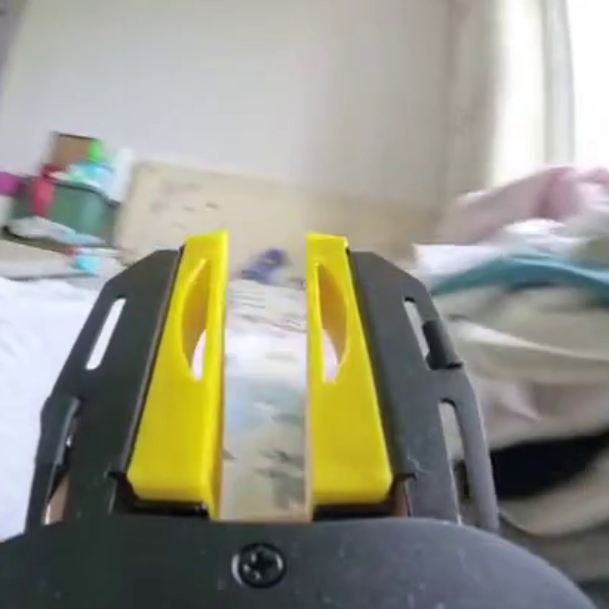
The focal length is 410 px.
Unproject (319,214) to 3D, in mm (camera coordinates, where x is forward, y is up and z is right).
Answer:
(3618, 795, 138)

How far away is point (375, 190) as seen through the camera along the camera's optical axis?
368.0 cm

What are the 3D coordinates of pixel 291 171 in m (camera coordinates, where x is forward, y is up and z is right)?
(3.582, 1.187, -0.109)

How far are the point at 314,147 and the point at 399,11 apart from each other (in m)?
1.787

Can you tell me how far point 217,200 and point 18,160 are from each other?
2.054 meters

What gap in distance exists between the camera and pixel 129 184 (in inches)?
133.81

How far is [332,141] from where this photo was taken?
3.603m

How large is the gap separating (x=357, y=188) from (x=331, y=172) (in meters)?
0.285

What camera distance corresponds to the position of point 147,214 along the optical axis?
341.6 cm

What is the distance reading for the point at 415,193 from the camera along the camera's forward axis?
3727 millimetres

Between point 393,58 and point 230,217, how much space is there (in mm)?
2248

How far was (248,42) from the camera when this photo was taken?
11.221 ft

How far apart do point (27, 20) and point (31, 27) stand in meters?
0.130

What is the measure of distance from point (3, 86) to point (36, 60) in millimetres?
448

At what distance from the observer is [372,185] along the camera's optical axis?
367.4 cm

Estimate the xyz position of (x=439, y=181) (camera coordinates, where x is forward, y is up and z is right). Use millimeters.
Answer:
(3749, 1136, 1305)

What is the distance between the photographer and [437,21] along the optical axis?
357.7 cm

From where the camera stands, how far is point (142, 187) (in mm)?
3417
